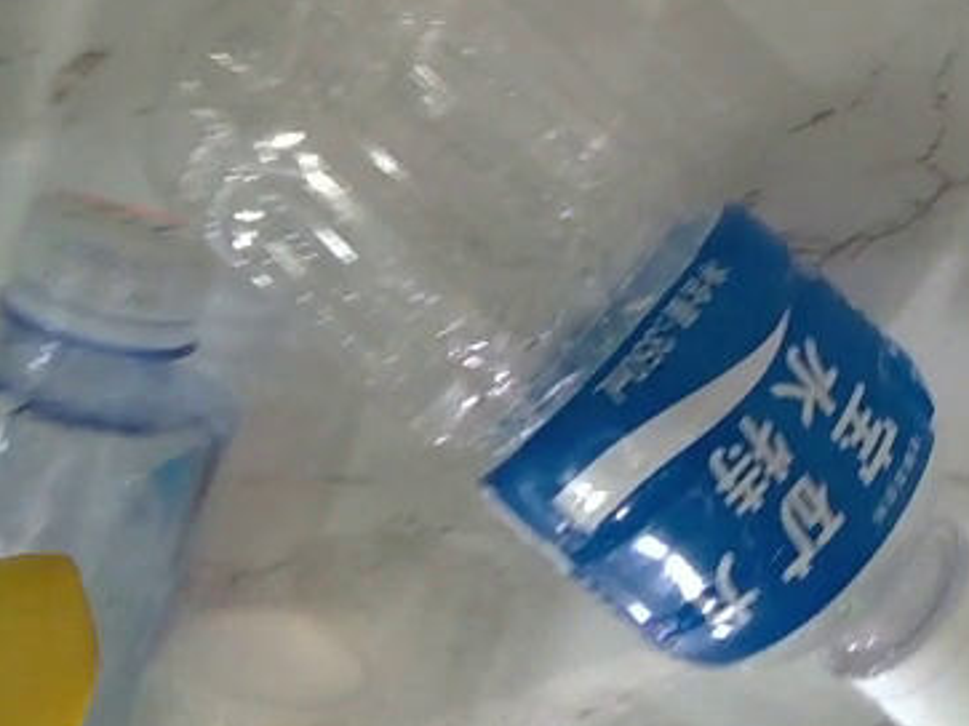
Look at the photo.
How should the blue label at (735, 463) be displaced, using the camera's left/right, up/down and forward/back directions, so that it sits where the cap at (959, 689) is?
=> 3.8 centimetres right, 4.1 centimetres down and 2.0 centimetres forward
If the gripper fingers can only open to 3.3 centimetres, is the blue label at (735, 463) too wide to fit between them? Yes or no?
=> yes
